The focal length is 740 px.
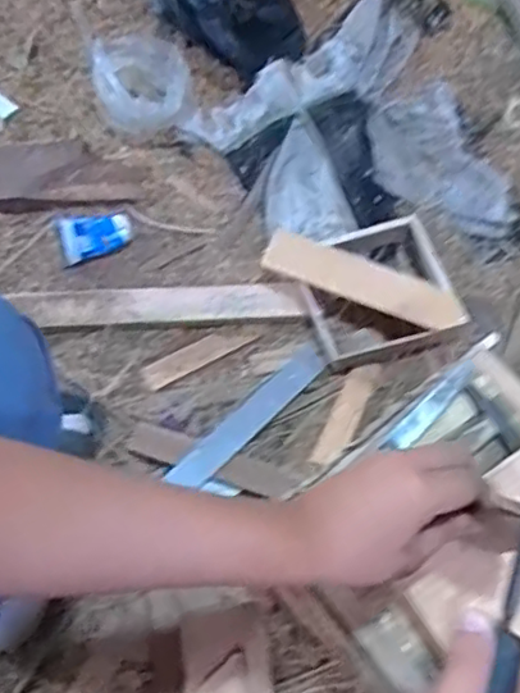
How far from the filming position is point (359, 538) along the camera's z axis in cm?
45.7

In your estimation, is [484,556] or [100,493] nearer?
[100,493]

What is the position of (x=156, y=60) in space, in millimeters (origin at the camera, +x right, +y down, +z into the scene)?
(-157, -436, 1127)

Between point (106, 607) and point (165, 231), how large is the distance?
0.51 metres

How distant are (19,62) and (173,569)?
3.346 ft

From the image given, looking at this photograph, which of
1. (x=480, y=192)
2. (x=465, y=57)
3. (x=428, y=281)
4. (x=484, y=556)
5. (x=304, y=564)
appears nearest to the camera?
(x=304, y=564)

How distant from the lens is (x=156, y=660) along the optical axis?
0.79 meters

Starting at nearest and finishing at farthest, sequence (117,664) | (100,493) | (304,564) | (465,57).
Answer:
1. (100,493)
2. (304,564)
3. (117,664)
4. (465,57)

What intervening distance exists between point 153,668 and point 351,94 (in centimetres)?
76.4

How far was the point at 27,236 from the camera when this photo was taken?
1053 mm

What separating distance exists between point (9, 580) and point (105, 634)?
1.591 feet

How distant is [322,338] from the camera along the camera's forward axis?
0.99m

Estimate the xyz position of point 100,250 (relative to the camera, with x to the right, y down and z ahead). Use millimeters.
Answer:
(-218, -133, 1028)

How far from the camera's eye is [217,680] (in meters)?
0.72

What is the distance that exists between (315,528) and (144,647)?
0.44m

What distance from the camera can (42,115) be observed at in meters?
1.15

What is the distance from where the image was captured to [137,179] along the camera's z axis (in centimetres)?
107.1

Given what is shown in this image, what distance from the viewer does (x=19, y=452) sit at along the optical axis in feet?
1.28

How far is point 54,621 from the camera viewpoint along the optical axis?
85.1cm

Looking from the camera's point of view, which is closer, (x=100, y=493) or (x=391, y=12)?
(x=100, y=493)

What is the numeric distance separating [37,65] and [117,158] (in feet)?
0.76

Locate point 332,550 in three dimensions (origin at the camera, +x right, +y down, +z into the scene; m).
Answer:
(0.044, 0.123, 0.450)
